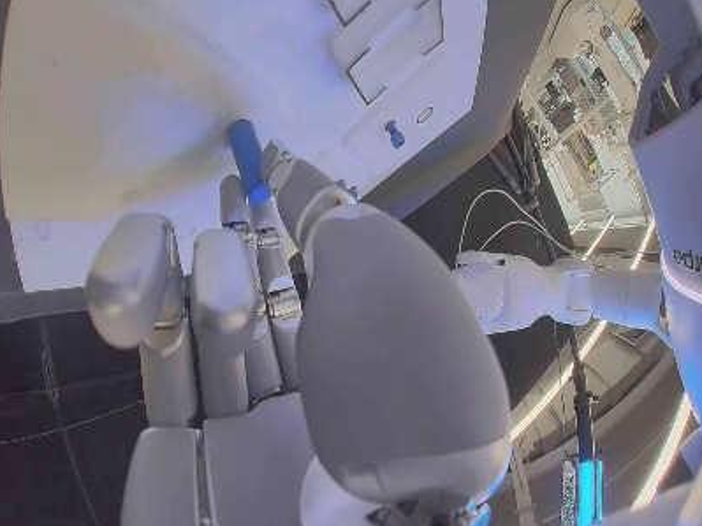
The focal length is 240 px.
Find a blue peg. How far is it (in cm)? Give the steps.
Pixel: (248, 160)
Edge pixels: (237, 122), (262, 203)
Apparent size = sqrt((262 - 237)^2 + (203 - 122)^2) = 85 px
Real size: about 4.3 cm
Distance = focal length * real size / apparent size = 240 * 4.3 / 85 = 12.1 cm
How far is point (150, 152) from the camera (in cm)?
11.4
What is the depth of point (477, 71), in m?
0.209
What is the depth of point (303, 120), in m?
0.166
